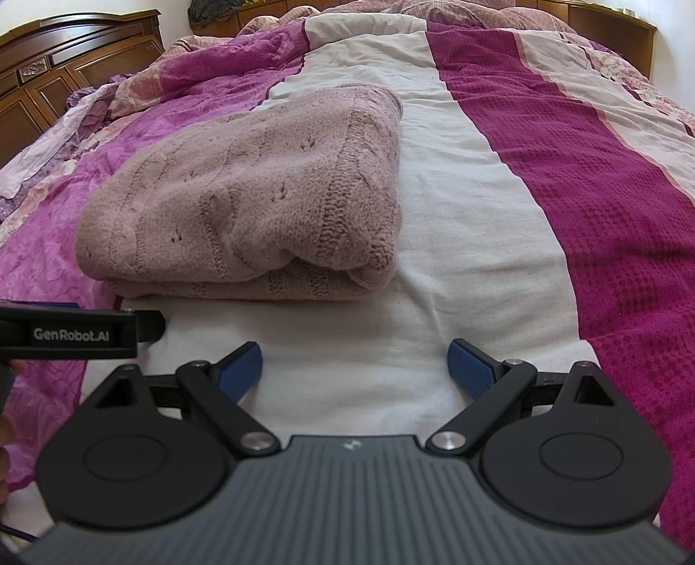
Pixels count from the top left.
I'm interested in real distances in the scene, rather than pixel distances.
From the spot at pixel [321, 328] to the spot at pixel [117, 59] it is 189.1 cm.
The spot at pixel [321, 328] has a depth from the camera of 16.2 cm.
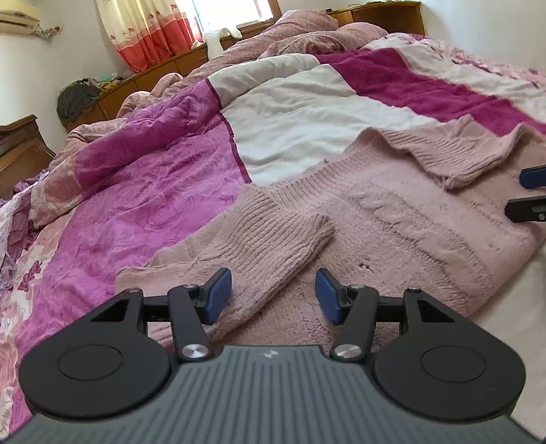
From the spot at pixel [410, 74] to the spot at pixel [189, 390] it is 64.5 cm.
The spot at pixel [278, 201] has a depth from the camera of 24.1 cm.
